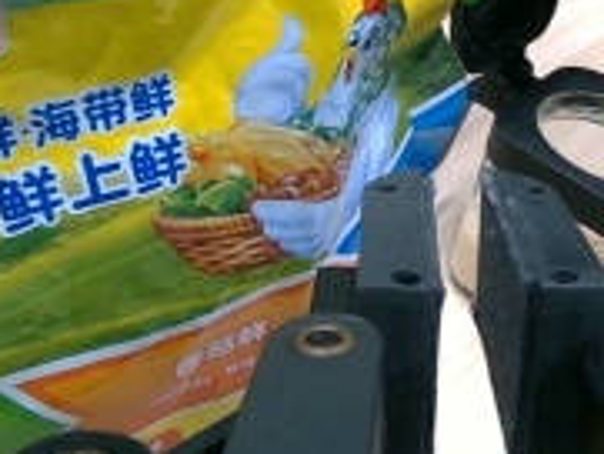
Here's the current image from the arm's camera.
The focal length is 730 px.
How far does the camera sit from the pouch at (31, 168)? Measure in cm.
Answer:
About 9.8 centimetres.
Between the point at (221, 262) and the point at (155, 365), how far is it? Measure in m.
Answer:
It's about 0.022 metres.
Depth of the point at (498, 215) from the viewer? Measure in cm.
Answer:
9.7 centimetres from the camera.
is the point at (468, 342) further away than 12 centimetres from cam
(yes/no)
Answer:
Yes.
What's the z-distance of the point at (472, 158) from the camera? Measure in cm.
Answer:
36.7 centimetres from the camera.
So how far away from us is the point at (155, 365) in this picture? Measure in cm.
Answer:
12.5 centimetres, roughly.
